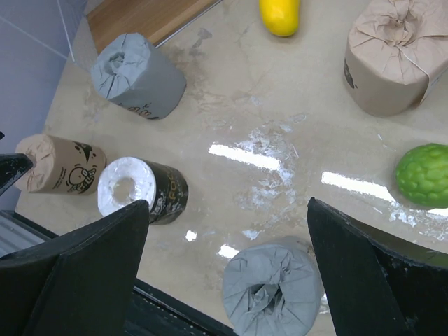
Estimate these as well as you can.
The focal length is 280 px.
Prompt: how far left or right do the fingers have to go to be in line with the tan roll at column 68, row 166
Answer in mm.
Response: Around 270 mm left.

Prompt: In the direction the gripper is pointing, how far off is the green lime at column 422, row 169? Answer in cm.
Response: Roughly 10.9 cm ahead of the tips.

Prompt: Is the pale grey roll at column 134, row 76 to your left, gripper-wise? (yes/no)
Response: Yes.

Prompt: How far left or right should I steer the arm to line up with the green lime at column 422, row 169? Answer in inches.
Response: Should be 8.3 in right.

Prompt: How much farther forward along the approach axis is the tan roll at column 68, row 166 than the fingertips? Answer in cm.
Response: Close to 22.0 cm.

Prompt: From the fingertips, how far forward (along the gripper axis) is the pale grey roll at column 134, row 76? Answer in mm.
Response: It's 280 mm.

